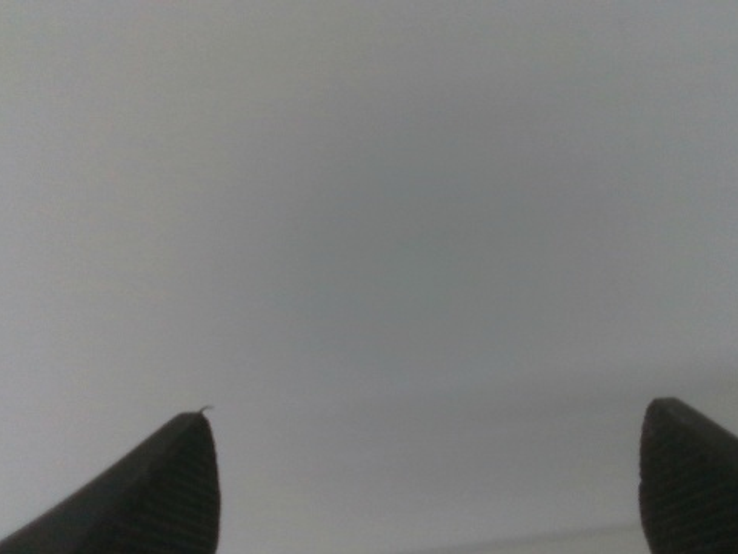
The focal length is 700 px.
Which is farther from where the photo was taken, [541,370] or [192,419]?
[541,370]

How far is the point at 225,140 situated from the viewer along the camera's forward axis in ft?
1.480

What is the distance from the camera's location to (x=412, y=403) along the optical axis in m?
0.561

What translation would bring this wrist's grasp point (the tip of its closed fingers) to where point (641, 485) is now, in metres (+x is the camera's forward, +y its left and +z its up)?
(0.001, -0.037, -0.005)

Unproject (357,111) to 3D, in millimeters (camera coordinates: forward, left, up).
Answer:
(444, 7, 105)

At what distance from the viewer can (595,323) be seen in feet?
1.730

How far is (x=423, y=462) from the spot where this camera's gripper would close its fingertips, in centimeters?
48.9

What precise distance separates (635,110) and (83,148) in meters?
0.351

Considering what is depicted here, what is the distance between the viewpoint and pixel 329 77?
432 mm

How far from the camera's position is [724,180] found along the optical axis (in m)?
0.465

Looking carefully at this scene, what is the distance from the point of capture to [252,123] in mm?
447

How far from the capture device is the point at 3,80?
427 millimetres

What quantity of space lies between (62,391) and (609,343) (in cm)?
42.1

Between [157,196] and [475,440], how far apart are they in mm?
319

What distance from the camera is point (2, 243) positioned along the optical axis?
1.575 feet

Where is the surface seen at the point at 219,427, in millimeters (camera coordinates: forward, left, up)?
(564, 119, -120)

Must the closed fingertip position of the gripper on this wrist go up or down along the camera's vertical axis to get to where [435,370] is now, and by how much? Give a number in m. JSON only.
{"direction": "down", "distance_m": 0.042}

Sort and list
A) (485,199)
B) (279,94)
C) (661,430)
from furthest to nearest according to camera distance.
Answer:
(485,199) → (279,94) → (661,430)

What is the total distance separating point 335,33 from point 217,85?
79mm

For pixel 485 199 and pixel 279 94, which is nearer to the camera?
pixel 279 94

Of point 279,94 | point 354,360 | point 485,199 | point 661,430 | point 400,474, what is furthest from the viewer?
point 400,474

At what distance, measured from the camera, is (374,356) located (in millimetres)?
537

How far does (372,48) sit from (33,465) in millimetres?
423

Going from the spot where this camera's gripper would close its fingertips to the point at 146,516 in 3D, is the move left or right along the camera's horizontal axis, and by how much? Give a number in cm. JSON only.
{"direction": "left", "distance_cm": 3.9}

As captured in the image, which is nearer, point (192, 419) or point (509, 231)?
point (192, 419)

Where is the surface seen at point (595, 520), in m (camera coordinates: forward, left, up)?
(0.626, -0.206, -0.222)

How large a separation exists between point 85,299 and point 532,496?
1.326 ft
